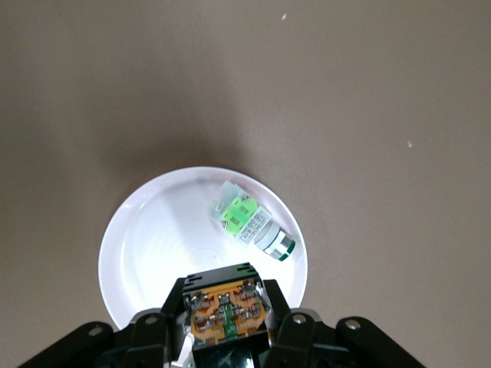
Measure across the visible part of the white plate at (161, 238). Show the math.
Physical span ≈ 17.8 cm
Edge pixels: (100, 254), (300, 230)
Span in pixels = √((300 − 100)² + (254 − 230)²) = 201 px
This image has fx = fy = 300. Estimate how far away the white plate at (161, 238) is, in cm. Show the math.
Distance = focal length × physical span ÷ span in pixels = 300 × 17.8 ÷ 201 = 26.6 cm
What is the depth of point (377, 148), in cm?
28.2
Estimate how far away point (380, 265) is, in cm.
29.1
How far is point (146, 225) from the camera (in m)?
0.270
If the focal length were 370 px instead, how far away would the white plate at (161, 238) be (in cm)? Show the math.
Distance = focal length × physical span ÷ span in pixels = 370 × 17.8 ÷ 201 = 32.8 cm
